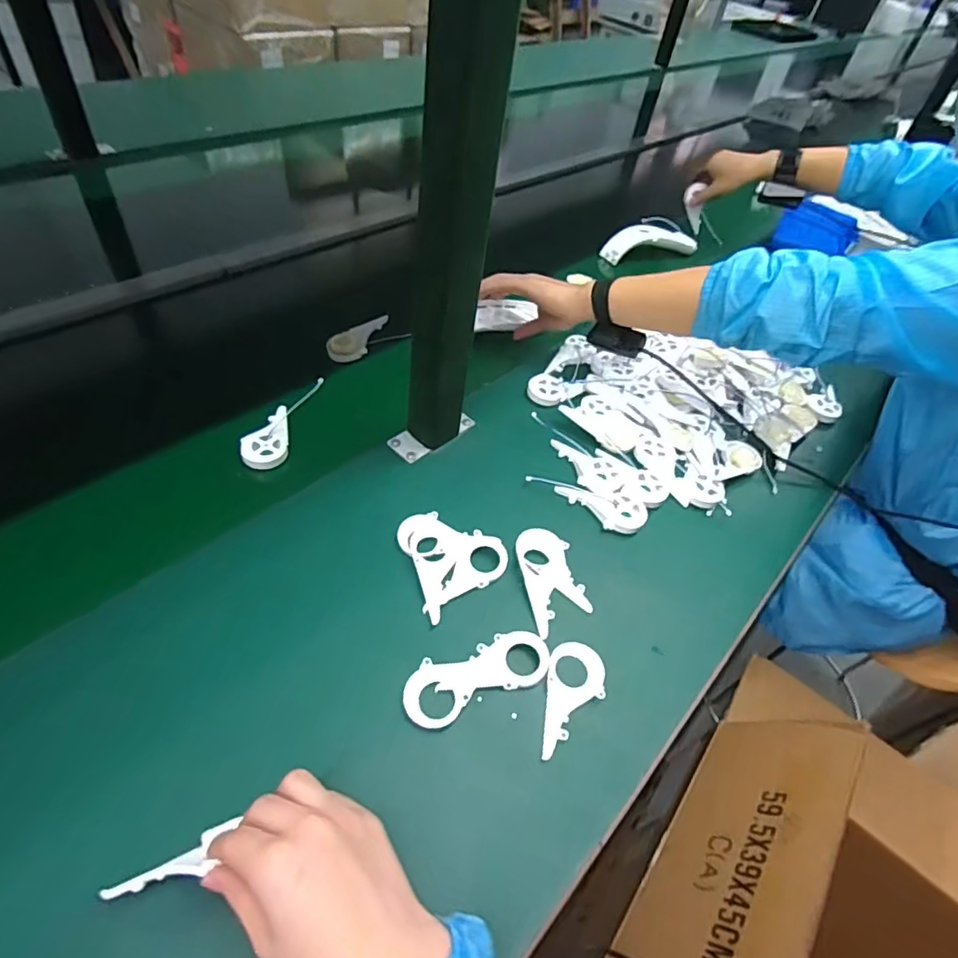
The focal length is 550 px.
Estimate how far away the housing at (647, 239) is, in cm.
101.3
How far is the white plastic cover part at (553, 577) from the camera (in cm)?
51.1
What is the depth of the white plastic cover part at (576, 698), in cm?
44.0
